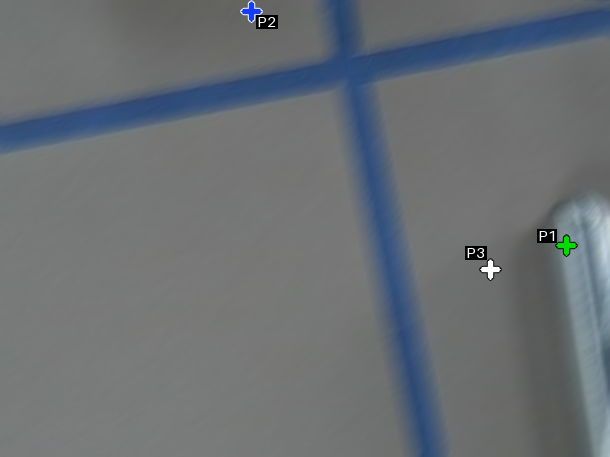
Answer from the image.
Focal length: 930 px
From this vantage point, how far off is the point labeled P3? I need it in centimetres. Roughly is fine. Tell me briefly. Somewhere near 33 centimeters.
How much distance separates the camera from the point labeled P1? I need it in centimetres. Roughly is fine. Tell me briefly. I'd estimate 31 centimeters.
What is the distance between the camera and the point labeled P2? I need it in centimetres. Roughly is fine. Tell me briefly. Approximately 34 centimeters.
